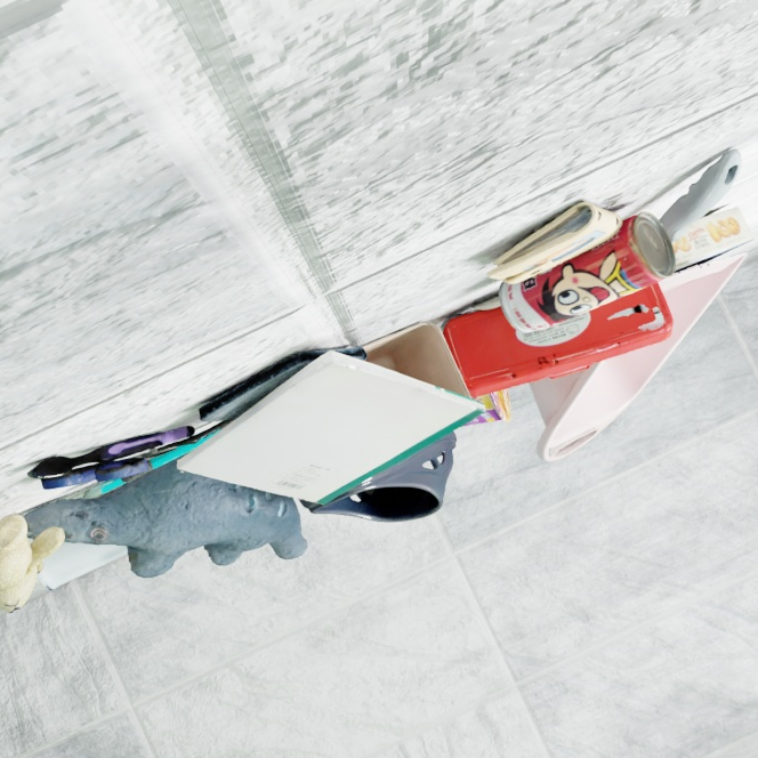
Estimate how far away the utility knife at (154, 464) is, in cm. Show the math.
Edges: (81, 498), (220, 430)
Real size parallel to the image plane ≈ 13.9 cm
Size in pixels = √((220 - 81)² + (498 - 430)²) = 155 px
Focal length ≈ 1050 px
Depth = focal length × real size / size in pixels = 1050 × 13.9 / 155 = 94.2 cm
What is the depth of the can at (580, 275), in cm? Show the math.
Edges: (508, 321), (668, 236)
Real size parallel to the image plane ≈ 14.1 cm
Size in pixels = √((668 - 508)² + (321 - 236)²) = 181 px
Depth = focal length × real size / size in pixels = 1050 × 14.1 / 181 = 81.8 cm
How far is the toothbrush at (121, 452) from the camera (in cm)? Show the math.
Edges: (28, 473), (194, 431)
Real size parallel to the image plane ≈ 12.5 cm
Size in pixels = √((194 - 28)² + (473 - 431)²) = 171 px
Depth = focal length × real size / size in pixels = 1050 × 12.5 / 171 = 76.8 cm
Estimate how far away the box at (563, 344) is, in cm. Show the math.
Edges: (453, 359), (669, 308)
Real size parallel to the image plane ≈ 20.3 cm
Size in pixels = √((669 - 453)² + (359 - 308)²) = 222 px
Depth = focal length × real size / size in pixels = 1050 × 20.3 / 222 = 96.0 cm
